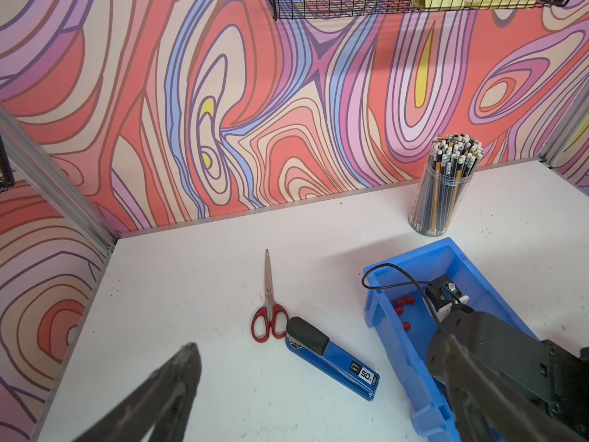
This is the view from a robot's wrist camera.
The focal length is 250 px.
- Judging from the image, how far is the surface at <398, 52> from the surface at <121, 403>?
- 574 mm
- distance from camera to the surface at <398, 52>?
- 452 mm
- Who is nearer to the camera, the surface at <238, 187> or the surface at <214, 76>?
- The surface at <214, 76>
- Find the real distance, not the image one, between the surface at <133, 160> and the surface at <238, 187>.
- 205 mm
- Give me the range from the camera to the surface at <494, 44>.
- 460 mm
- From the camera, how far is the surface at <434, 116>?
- 548 mm
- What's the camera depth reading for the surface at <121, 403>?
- 75 mm
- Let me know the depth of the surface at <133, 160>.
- 521 mm
